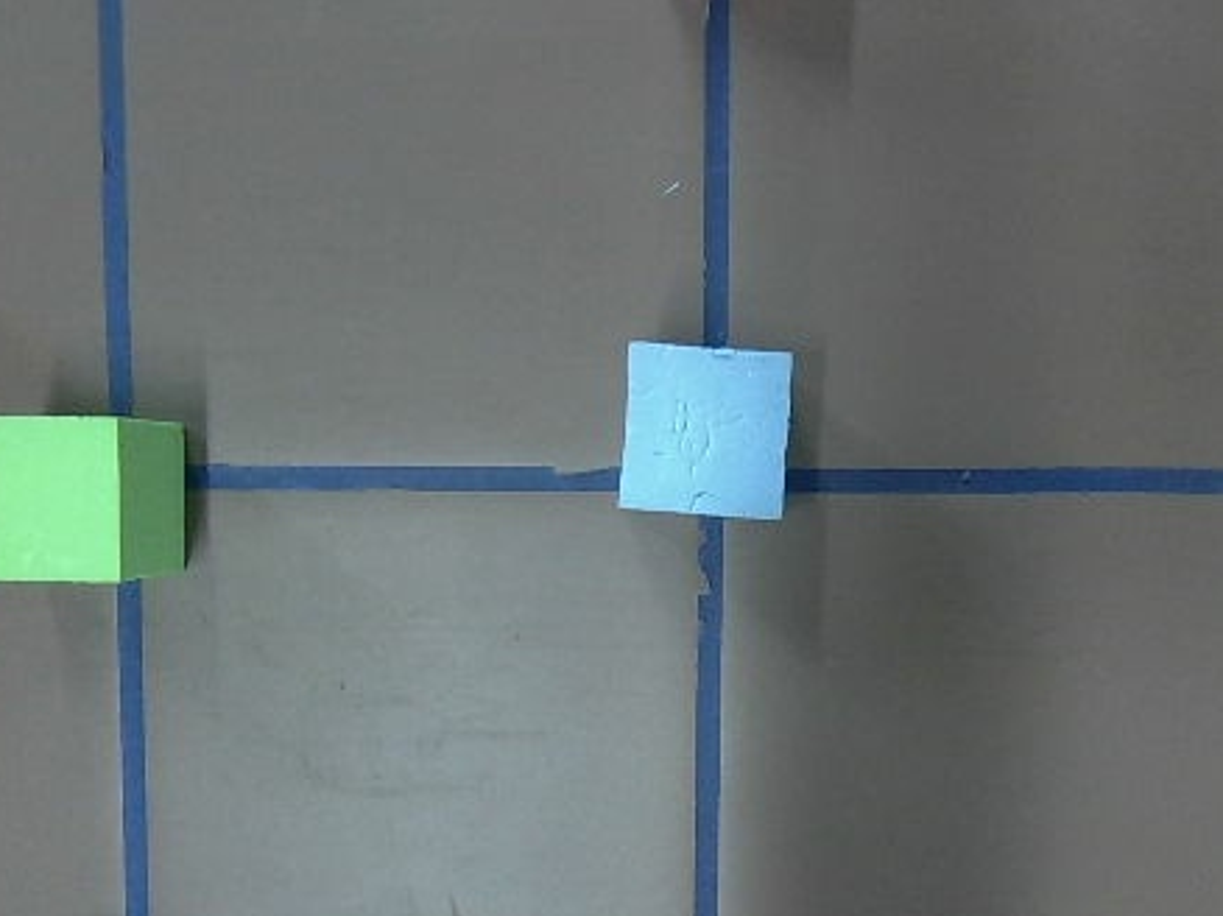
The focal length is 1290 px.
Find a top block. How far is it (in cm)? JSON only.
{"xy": [68, 498], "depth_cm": 47.0}
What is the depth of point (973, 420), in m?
0.51
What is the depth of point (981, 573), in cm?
51.8
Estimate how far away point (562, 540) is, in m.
0.52
